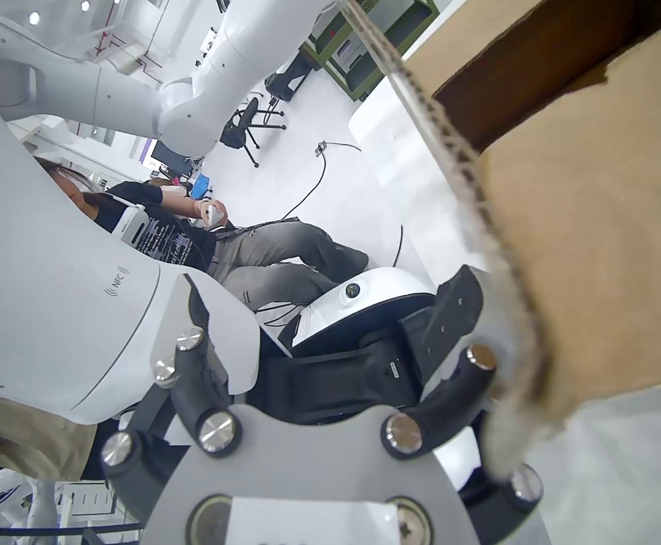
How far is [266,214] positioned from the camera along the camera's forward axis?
7.280 ft

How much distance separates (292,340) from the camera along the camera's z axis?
33.63 inches

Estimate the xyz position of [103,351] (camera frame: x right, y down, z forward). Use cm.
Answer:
(-22.1, 8.5, 23.8)

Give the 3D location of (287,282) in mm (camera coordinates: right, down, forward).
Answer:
(-120, 54, 848)

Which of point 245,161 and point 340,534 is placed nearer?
point 340,534

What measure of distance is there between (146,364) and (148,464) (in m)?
0.259

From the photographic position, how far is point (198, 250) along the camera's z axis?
2.865ft

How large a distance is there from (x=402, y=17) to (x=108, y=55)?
582.5cm

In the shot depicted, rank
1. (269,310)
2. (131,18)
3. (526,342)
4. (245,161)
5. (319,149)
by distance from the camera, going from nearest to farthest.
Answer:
(526,342)
(269,310)
(319,149)
(245,161)
(131,18)

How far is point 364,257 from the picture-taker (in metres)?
1.123

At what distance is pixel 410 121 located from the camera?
17.19 inches

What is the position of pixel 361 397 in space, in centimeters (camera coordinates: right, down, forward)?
(10.6, 35.3, 65.8)

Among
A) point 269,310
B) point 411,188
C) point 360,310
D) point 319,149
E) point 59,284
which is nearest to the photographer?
point 59,284

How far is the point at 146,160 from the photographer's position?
179.78 inches

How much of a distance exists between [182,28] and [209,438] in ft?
20.729

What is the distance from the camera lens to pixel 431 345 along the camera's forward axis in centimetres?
8.6

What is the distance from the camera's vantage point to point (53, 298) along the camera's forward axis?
21.2cm

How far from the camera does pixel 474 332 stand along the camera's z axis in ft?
0.231

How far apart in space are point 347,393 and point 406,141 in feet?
2.041

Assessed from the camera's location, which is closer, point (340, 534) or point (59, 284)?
point (340, 534)

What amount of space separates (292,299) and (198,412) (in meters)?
0.815

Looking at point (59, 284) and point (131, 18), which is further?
point (131, 18)

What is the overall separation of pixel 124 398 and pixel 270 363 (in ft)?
1.404
